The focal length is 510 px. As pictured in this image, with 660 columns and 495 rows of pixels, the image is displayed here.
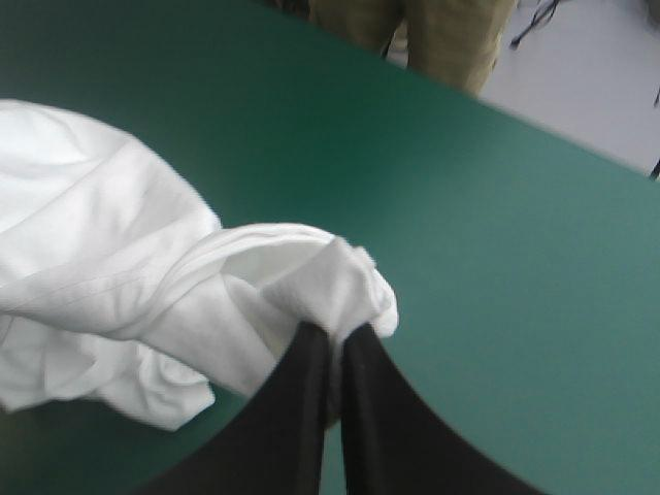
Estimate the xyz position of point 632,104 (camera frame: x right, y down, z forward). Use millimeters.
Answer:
(1106, -434, 1873)

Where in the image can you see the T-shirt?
(331, 284)

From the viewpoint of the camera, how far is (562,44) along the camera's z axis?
2044 millimetres

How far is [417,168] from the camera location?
1.915 feet

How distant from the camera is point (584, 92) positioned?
6.206 ft

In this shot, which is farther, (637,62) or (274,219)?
(637,62)

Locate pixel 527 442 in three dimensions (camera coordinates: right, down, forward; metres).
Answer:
(0.163, 0.180, 0.423)

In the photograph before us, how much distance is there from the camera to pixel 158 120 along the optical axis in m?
0.586

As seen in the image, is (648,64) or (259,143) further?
(648,64)

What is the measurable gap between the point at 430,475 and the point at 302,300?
62 mm

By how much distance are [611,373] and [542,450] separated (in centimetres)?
10.3

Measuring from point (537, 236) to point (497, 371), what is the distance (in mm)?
164

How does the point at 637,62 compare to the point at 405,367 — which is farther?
the point at 637,62

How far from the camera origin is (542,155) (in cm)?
61.5

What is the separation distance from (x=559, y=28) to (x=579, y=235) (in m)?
1.882

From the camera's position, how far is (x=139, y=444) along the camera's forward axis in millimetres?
391

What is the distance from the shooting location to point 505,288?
1.655 ft

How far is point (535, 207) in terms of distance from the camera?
0.567m
